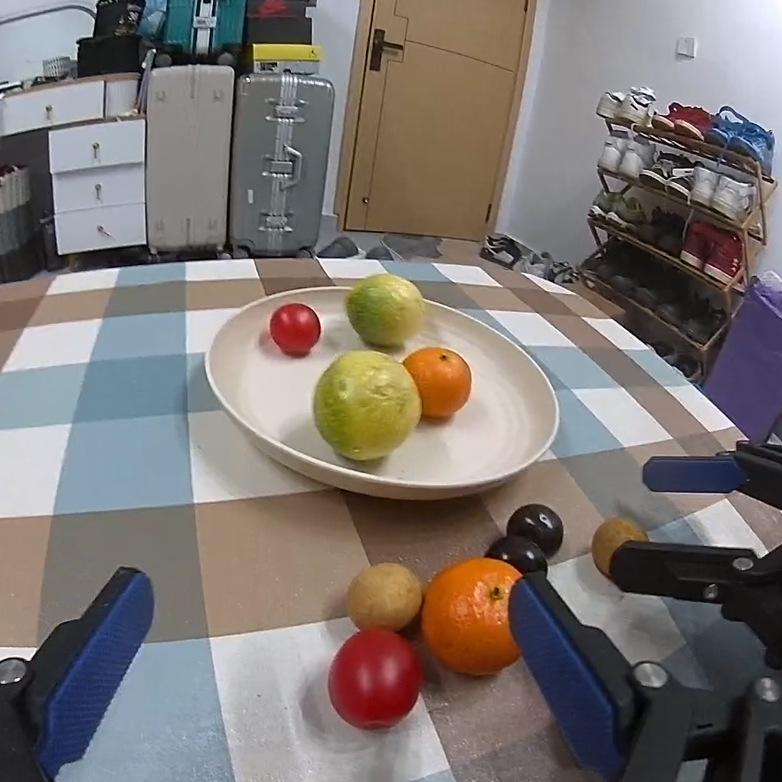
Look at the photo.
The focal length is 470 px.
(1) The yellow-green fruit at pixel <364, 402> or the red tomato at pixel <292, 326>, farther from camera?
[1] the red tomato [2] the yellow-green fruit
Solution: 1
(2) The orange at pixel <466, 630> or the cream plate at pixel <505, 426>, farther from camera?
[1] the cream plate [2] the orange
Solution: 1
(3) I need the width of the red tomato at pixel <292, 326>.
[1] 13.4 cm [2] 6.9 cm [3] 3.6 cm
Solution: 3
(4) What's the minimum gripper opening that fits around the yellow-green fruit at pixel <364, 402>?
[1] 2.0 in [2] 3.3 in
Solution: 1
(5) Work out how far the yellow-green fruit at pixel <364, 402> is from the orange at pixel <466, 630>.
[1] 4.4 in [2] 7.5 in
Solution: 1
